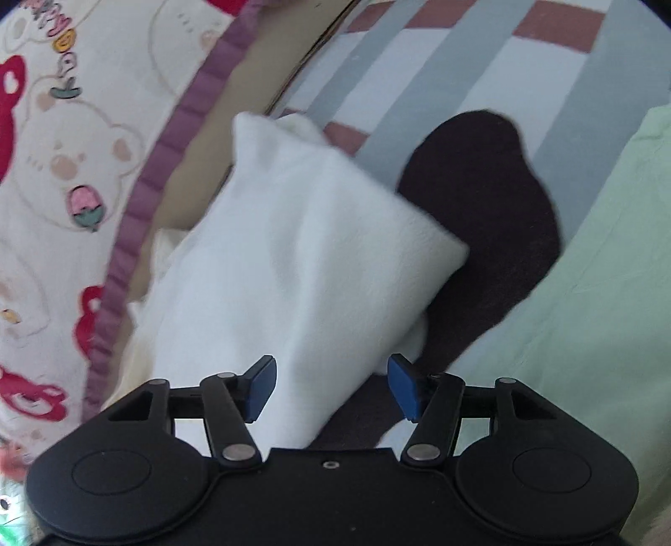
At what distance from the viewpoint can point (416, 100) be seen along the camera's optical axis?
0.199 m

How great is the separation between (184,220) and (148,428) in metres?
0.442

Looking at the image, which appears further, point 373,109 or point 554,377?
point 373,109

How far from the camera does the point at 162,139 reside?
0.347 meters

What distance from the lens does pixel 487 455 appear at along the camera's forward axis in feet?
0.163

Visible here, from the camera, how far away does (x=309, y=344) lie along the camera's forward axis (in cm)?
15.1

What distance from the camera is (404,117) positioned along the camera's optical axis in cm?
20.3

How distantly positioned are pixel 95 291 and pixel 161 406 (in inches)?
19.42

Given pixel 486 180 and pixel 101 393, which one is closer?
pixel 486 180

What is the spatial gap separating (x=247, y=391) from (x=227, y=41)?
420 mm

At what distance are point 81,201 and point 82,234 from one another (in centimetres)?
5.4

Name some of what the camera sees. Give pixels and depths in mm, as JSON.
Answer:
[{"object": "pale green sheet", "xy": [587, 315], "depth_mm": 99}, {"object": "dark brown cloth", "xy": [495, 219], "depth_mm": 142}]

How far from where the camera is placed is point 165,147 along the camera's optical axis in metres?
0.356

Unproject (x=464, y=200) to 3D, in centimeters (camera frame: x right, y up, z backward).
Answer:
(7.4, 4.6, -15.7)

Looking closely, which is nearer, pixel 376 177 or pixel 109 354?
pixel 376 177

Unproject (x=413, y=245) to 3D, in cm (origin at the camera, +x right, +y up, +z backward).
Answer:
(3.7, 1.7, -13.5)

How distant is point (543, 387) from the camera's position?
106 mm

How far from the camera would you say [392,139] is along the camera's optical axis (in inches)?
8.16
